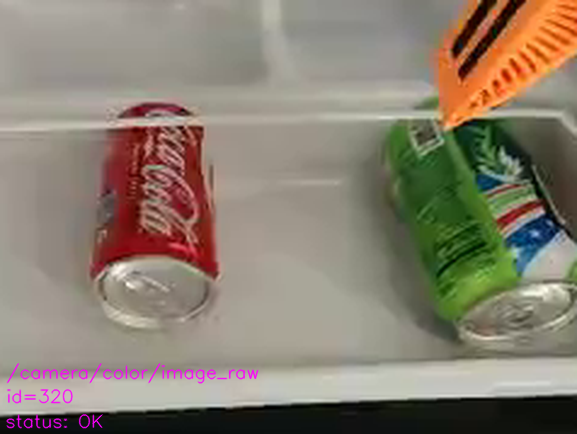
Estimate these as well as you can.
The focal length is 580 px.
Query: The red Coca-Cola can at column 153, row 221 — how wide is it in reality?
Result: About 5.1 cm.
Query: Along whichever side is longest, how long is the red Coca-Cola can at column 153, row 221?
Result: It comes to about 9.6 cm.
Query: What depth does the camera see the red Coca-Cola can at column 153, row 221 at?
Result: I'd say 24.4 cm.
